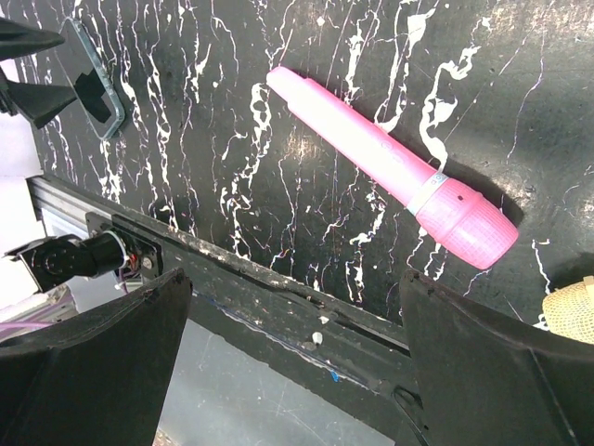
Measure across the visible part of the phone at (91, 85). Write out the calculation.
Physical span ≈ 16.2 cm
Edge pixels: (62, 25), (114, 132)
Span in pixels = √((114 - 62)² + (132 - 25)²) = 119 px
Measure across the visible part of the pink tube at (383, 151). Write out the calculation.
Physical span ≈ 20.6 cm
Edge pixels: (299, 76), (501, 256)
Span in pixels = √((501 - 299)² + (256 - 76)²) = 271 px
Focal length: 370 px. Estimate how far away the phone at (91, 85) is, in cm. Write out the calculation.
Distance = focal length × physical span / span in pixels = 370 × 16.2 / 119 = 50.4 cm
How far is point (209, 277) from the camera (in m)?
0.507
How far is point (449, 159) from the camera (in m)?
0.276
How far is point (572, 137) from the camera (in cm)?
23.0
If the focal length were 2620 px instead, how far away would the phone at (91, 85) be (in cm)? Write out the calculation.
Distance = focal length × physical span / span in pixels = 2620 × 16.2 / 119 = 356.7 cm
